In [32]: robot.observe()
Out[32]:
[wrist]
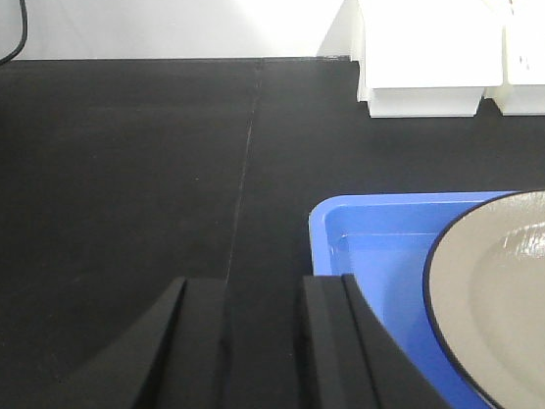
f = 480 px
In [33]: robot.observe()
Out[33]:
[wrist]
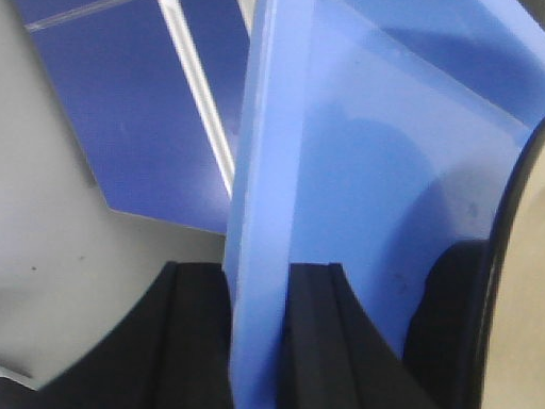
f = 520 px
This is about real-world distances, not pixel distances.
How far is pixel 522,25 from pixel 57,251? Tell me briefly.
That's roughly 105.2 cm.

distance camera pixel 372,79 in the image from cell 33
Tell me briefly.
21.5 cm, roughly.

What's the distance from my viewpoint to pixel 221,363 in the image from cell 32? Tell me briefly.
8.9 cm, roughly.

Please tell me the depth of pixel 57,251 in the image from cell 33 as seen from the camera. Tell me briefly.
It's 110.4 cm away.

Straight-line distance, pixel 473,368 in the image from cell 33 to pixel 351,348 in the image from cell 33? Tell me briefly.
That's roughly 6.8 cm.

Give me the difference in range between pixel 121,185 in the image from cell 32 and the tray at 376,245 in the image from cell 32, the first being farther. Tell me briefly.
Roughly 8.3 cm farther from the camera.

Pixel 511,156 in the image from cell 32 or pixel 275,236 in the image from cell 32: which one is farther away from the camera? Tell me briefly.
Pixel 511,156 in the image from cell 32 is farther.

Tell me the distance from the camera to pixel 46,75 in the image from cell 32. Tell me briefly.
74.3 cm from the camera.

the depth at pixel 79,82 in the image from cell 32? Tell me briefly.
It's 72.0 cm away.

